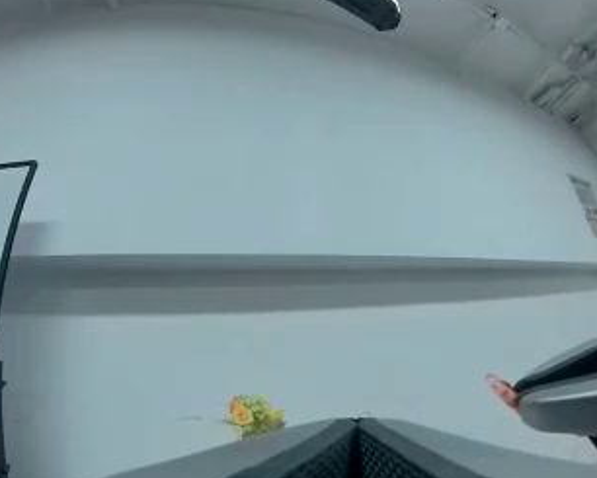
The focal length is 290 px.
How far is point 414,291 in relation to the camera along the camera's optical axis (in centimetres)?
113.4

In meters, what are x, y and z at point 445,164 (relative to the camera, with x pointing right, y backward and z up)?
(0.715, -1.328, 0.383)

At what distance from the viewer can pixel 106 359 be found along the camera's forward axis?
85.2cm

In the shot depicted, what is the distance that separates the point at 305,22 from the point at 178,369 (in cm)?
195.2

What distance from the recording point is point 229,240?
942mm

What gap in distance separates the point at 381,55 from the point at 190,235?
1.580 metres

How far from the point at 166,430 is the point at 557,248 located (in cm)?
203.4

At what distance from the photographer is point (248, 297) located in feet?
3.341

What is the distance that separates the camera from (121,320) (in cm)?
91.2

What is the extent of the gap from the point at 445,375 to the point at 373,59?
1.753 metres

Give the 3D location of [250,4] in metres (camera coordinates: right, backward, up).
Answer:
(-0.335, -1.594, 1.431)

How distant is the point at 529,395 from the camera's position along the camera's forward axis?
0.135 meters

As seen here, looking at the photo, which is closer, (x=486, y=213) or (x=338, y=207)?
(x=338, y=207)

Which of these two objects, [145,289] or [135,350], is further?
[145,289]

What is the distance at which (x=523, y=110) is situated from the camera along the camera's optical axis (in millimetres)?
1921

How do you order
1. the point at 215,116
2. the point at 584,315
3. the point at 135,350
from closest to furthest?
the point at 135,350, the point at 215,116, the point at 584,315

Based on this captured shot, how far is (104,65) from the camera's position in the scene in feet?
3.894

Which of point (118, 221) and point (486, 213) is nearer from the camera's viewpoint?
point (118, 221)

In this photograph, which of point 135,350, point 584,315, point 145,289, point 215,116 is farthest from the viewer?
point 584,315

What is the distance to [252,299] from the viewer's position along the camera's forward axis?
1.017 meters

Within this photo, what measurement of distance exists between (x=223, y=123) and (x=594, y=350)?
1250 mm

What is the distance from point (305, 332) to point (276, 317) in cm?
11.6

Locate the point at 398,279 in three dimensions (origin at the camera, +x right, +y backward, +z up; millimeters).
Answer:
(409, -1142, -166)
